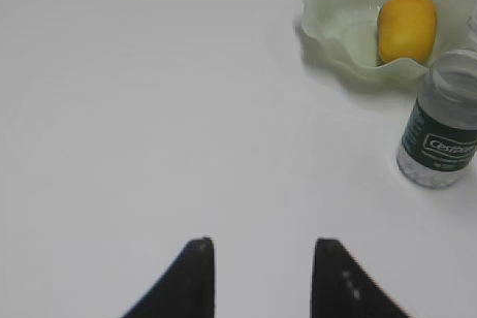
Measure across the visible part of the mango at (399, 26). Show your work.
Real size ≈ 6.0 cm
Edges: (378, 26), (436, 26)
Size in the image = 436 - 378 = 58 px
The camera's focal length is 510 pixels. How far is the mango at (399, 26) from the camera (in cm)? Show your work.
Depth = focal length * real size / size in the image = 510 * 6.0 / 58 = 52.8 cm
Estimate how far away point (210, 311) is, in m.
0.109
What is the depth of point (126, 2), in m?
0.616
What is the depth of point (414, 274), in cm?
38.9
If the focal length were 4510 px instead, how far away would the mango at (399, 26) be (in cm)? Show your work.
Depth = focal length * real size / size in the image = 4510 * 6.0 / 58 = 466.6 cm
